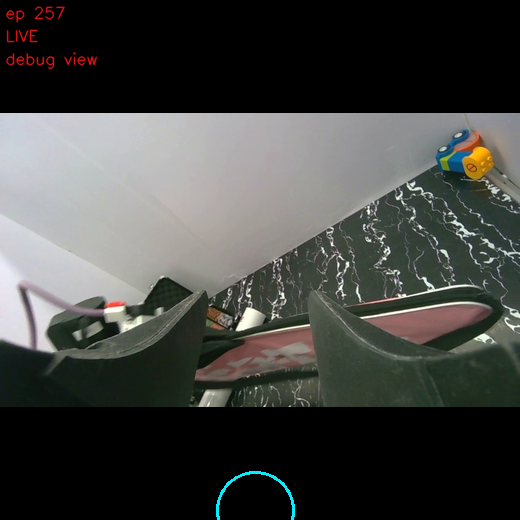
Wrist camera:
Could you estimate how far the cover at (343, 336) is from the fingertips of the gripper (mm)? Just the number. 69
